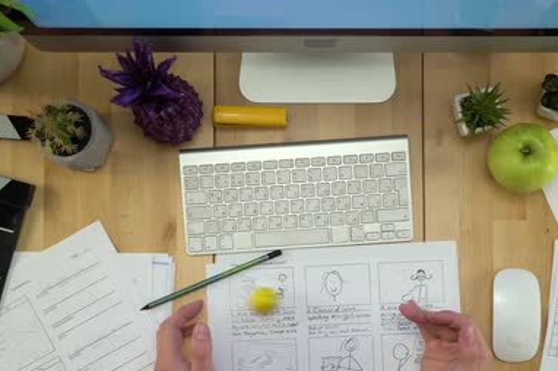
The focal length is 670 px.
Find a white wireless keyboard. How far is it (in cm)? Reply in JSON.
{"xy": [297, 194], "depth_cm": 81.9}
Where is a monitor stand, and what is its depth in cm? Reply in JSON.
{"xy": [317, 76], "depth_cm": 82.1}
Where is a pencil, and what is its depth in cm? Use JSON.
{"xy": [212, 279], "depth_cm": 82.2}
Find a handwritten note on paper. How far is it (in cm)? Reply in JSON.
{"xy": [329, 339], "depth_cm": 82.6}
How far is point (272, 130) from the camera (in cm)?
83.5
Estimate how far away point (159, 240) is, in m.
0.832
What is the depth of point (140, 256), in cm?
82.8
